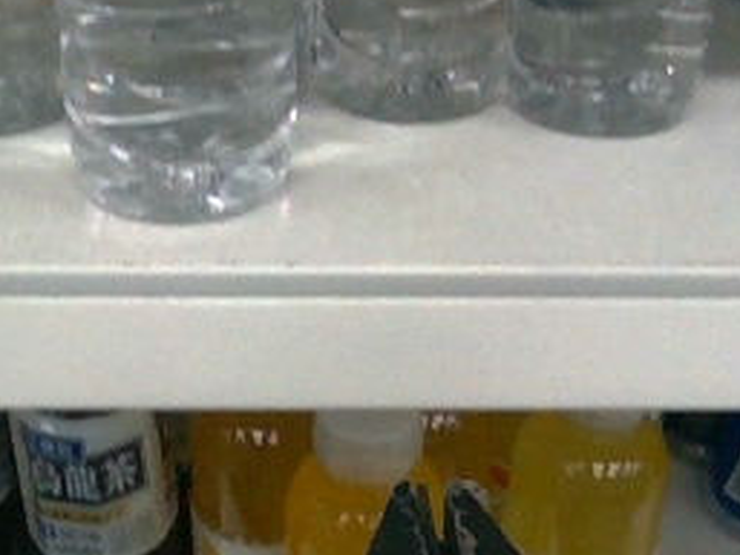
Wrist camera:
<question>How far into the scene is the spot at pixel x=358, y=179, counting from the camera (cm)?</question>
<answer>33.7 cm.</answer>
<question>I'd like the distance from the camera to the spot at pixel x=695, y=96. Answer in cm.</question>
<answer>39.8 cm.</answer>
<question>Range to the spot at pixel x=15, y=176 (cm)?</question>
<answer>33.4 cm.</answer>
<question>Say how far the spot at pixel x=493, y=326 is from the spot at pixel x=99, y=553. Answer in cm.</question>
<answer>24.4 cm.</answer>
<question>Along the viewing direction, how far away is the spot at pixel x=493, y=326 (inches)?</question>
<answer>11.4 in.</answer>
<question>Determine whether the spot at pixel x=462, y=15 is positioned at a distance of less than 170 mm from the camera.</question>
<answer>No.</answer>
